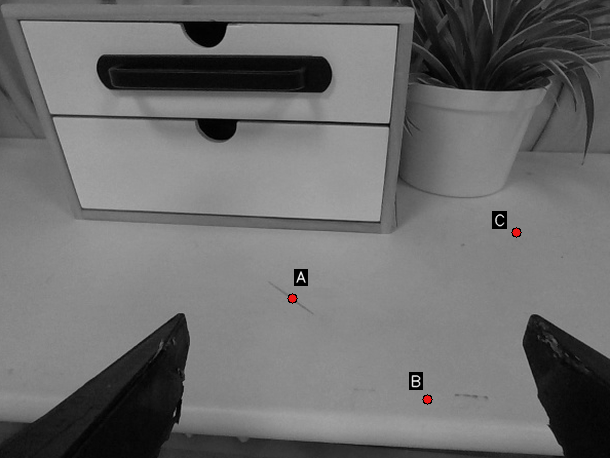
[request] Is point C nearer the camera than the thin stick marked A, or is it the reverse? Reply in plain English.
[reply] Should be the thin stick marked A.
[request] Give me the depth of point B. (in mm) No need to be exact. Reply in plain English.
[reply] About 254 mm.
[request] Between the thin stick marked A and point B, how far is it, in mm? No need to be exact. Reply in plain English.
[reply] Straight line: 134 mm.
